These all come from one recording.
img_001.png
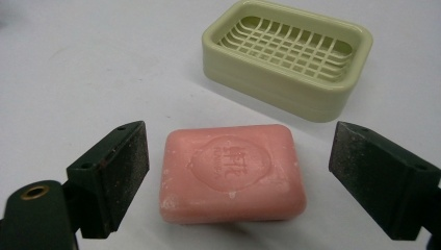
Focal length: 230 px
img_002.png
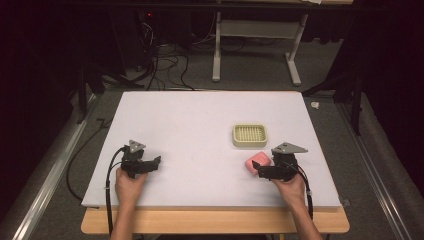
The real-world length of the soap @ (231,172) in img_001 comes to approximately 7 centimeters.
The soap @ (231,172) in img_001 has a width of 5 centimeters.
